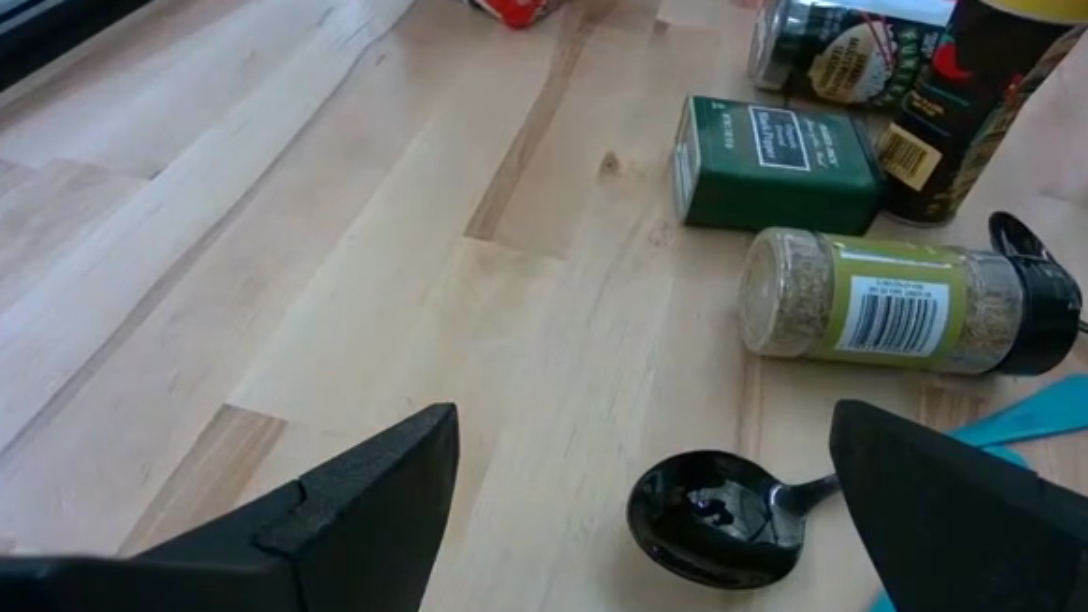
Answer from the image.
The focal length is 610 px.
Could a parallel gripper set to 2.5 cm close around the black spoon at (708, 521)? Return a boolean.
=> False
